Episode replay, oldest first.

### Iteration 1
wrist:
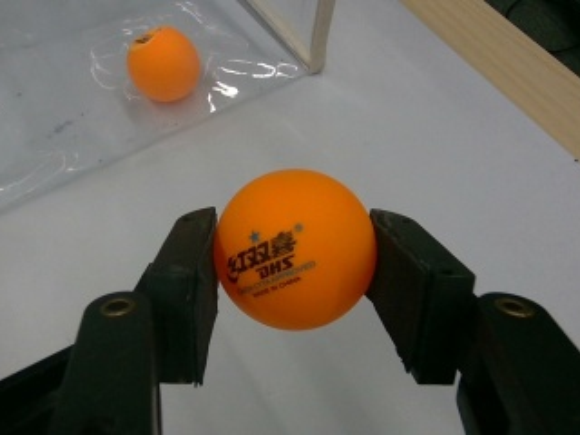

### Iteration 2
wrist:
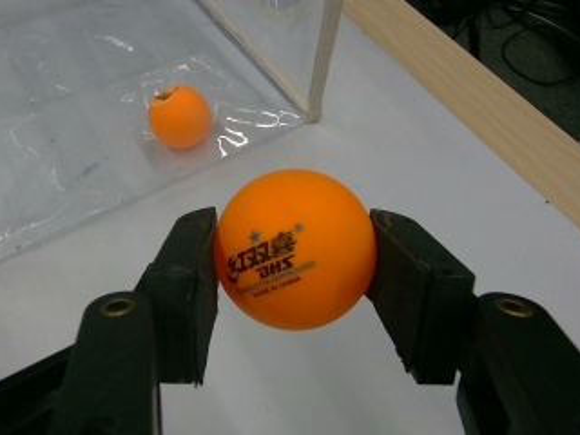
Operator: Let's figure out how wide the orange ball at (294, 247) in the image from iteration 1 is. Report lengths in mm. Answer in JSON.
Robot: {"result_mm": 32}

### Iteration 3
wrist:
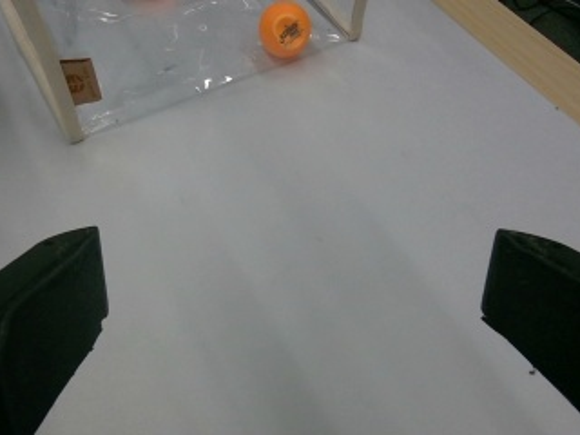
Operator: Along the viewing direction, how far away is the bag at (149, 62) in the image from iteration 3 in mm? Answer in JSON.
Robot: {"result_mm": 311}
